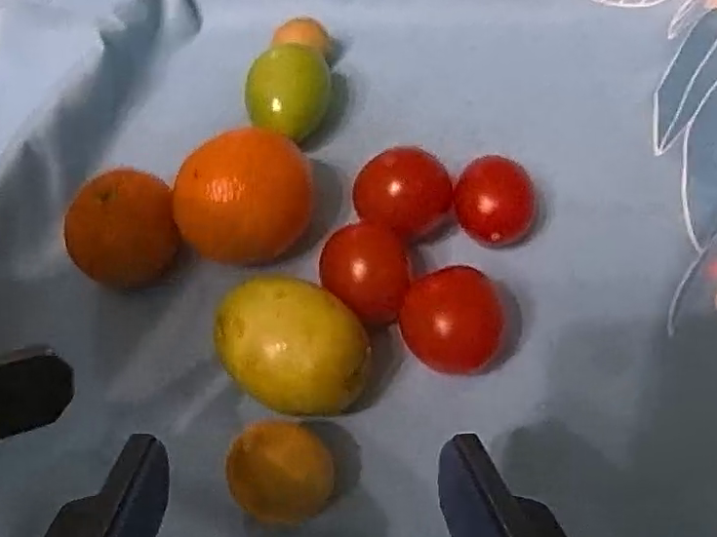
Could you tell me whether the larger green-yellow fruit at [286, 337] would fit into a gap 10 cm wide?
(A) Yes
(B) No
(A) Yes
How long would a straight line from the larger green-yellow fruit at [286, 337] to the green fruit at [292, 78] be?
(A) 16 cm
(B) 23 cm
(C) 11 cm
(C) 11 cm
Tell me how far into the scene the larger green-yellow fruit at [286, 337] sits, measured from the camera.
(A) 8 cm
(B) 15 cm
(B) 15 cm
